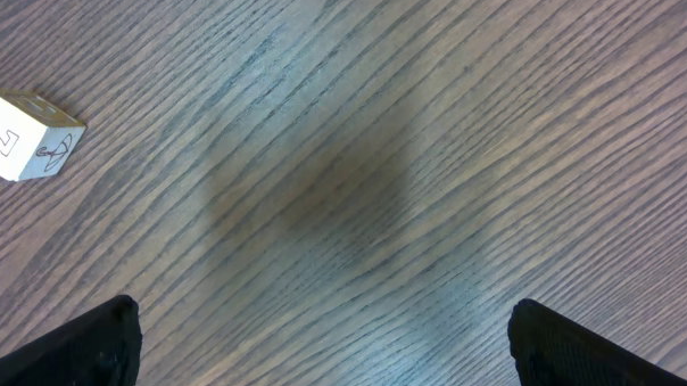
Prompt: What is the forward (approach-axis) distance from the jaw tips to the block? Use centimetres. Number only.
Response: 8

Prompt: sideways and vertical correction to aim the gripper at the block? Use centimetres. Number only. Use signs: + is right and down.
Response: -13, -2

